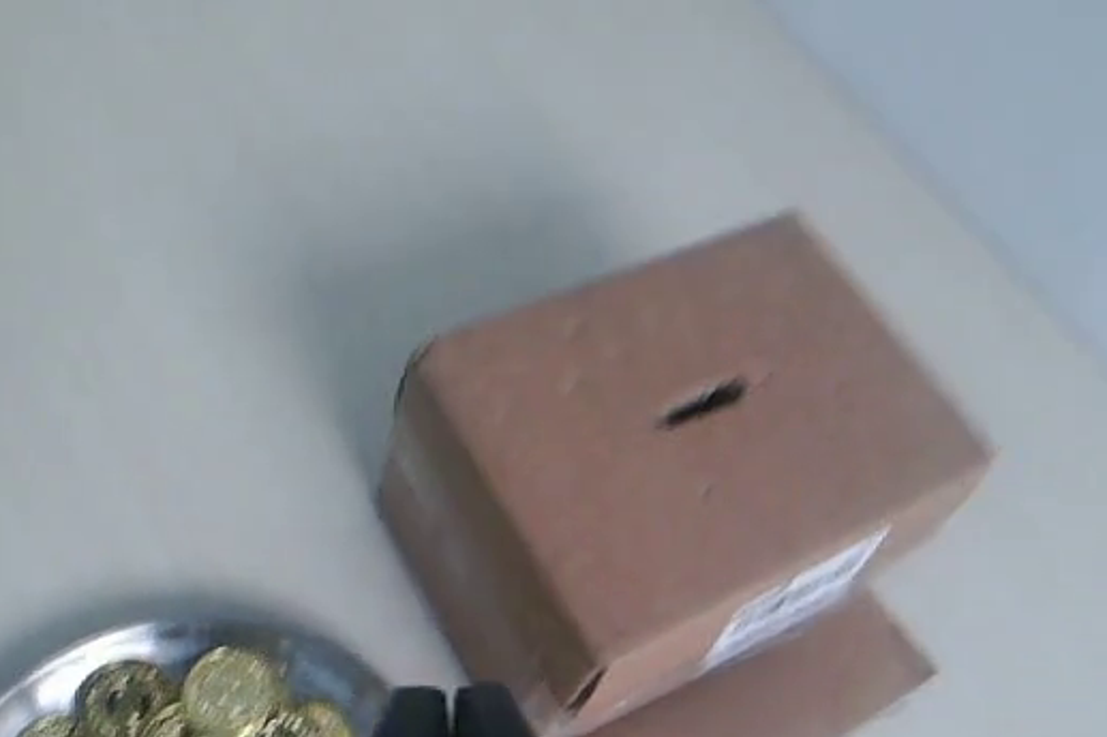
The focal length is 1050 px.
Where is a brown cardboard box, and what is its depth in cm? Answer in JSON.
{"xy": [651, 465], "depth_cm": 38.4}
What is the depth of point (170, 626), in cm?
42.1
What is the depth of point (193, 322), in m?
0.504
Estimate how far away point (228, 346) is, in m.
0.501
